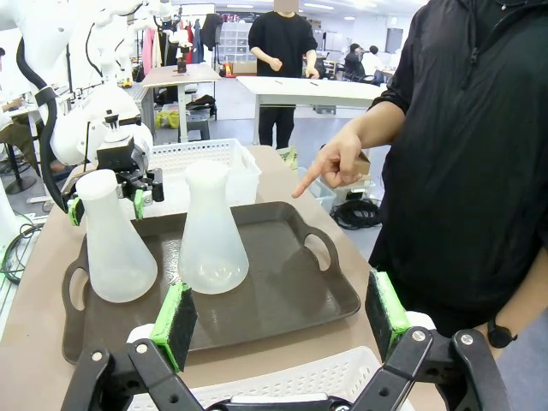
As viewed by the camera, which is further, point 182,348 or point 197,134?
point 197,134

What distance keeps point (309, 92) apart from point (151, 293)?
1853 mm

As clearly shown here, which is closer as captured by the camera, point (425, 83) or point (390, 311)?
point (390, 311)

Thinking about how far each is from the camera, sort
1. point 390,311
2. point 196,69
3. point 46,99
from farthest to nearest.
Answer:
1. point 196,69
2. point 46,99
3. point 390,311

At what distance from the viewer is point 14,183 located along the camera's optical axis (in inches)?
96.44

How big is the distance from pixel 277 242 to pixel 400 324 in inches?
18.82

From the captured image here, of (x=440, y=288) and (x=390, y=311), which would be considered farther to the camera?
(x=440, y=288)

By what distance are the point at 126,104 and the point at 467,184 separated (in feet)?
1.614

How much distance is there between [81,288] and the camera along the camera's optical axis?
1.511 feet

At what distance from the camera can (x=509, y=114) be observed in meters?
0.298

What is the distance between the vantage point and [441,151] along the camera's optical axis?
0.401 m

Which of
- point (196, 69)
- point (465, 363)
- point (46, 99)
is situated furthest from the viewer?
point (196, 69)

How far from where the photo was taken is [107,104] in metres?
0.387

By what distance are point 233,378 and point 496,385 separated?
0.321 meters

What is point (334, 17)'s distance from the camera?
17.791ft

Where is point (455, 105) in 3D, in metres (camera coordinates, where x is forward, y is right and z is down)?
(0.366, 0.261, -0.153)

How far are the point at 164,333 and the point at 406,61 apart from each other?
0.600 m

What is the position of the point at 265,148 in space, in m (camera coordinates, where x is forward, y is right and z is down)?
(1.074, -0.009, -0.232)

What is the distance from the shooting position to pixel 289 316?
41.0cm

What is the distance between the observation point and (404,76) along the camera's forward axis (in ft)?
1.702

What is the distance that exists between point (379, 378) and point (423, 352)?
0.059 feet

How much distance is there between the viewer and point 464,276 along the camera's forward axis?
400mm

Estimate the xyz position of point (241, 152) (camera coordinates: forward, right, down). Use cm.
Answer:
(76.3, -6.6, -15.4)
